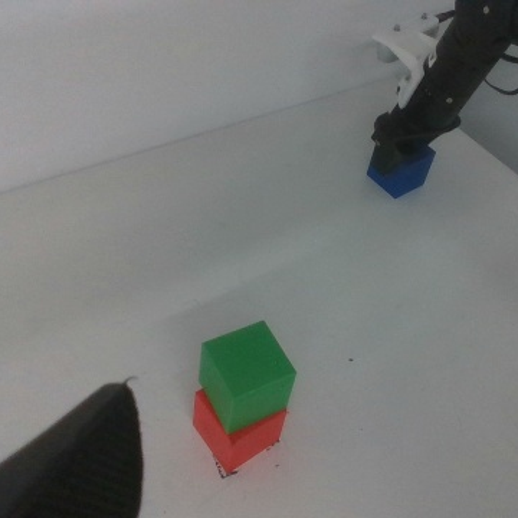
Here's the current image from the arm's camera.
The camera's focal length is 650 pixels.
A string stretched from the red cube at x=235, y=446 to the green cube at x=248, y=373 would measure 0.069 metres.
The span of the green cube at x=248, y=373 from edge to edge is 0.062 metres.
The camera is separated from the red cube at x=235, y=446 by 0.463 metres.
